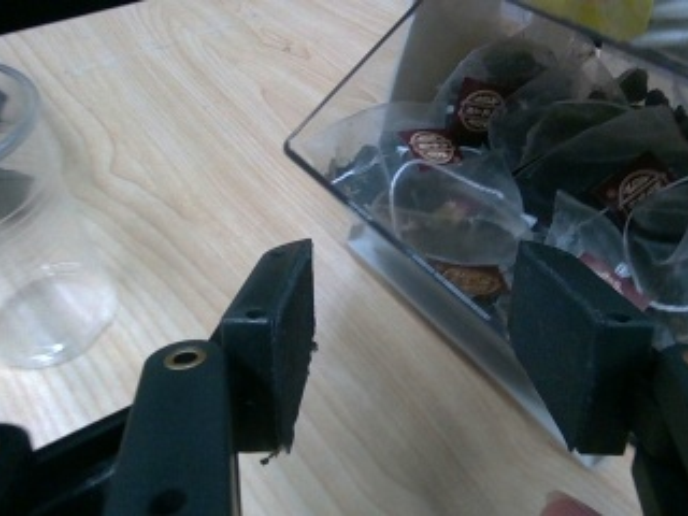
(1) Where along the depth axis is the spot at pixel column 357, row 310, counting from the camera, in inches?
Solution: 7.9 in
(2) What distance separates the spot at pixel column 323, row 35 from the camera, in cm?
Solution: 36.6 cm
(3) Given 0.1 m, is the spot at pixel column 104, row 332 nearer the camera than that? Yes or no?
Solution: No
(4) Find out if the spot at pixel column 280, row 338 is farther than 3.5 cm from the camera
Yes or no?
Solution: Yes
